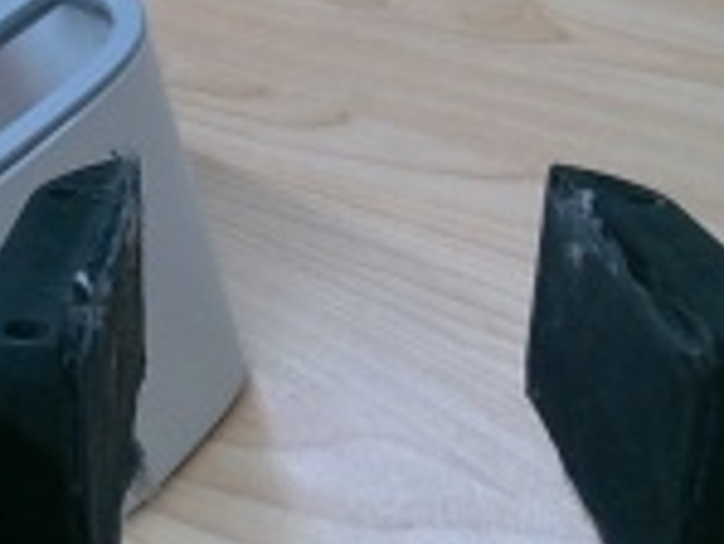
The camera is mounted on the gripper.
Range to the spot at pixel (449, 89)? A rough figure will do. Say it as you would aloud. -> Thirty-four centimetres
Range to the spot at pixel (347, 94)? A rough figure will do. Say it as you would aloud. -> Thirty-five centimetres
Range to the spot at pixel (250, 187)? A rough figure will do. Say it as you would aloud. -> Thirty-two centimetres
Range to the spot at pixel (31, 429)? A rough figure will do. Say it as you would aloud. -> Seven centimetres
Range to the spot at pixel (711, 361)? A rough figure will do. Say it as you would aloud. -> Eight centimetres
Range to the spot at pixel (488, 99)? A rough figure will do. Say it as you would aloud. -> Thirty-four centimetres
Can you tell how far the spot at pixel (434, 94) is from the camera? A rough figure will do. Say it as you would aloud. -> Thirty-four centimetres
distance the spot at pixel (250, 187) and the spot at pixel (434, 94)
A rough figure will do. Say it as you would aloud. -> Seven centimetres
